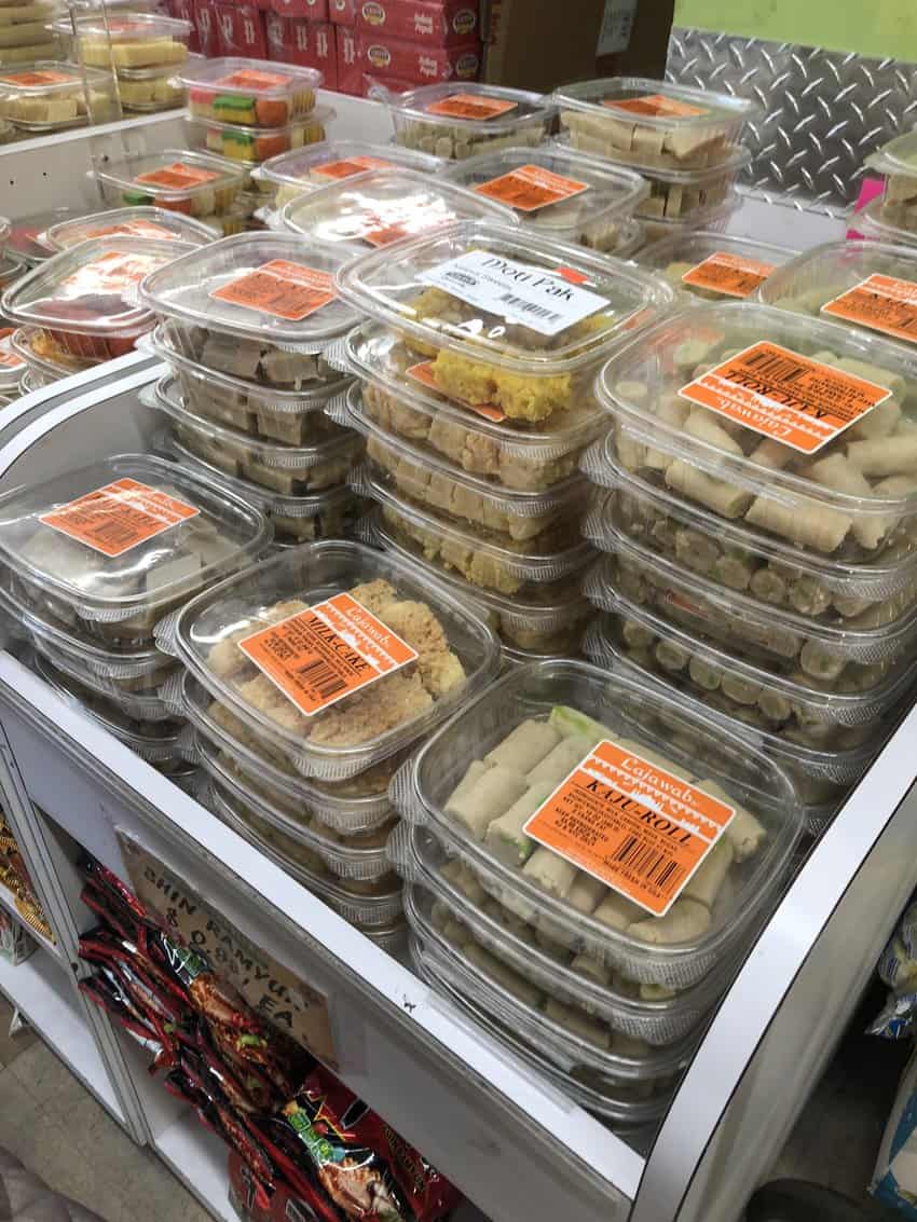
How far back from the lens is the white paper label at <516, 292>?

69.6 centimeters from the camera.

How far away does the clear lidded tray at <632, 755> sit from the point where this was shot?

The camera is 61.1 centimeters from the clear lidded tray at <632, 755>.

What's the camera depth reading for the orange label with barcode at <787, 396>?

I'd estimate 60.7 centimeters.

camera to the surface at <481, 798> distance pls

Looks like 60.2 centimeters.

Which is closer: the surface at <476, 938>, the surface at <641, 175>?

the surface at <476, 938>

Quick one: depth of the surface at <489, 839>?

59.1 centimeters, roughly.

